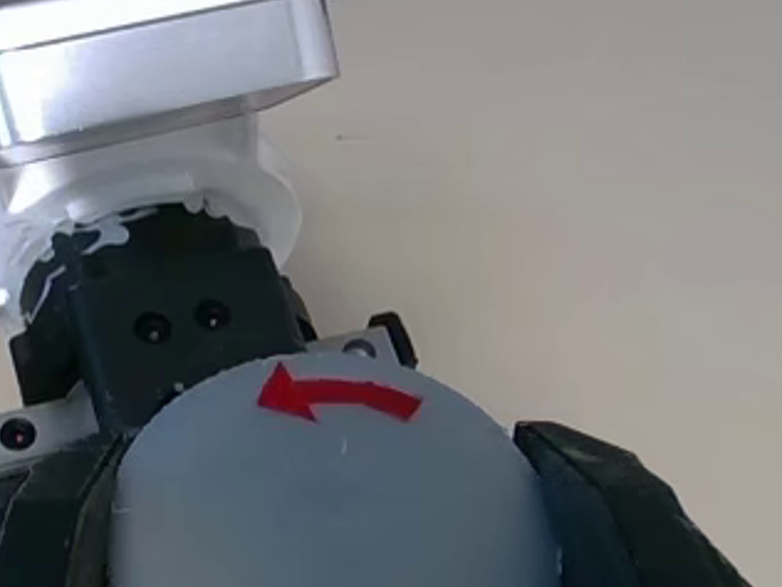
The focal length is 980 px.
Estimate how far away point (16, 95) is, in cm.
15.7
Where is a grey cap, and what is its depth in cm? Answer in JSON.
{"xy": [337, 556], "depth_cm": 10.2}
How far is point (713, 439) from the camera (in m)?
0.373
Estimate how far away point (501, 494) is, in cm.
11.0
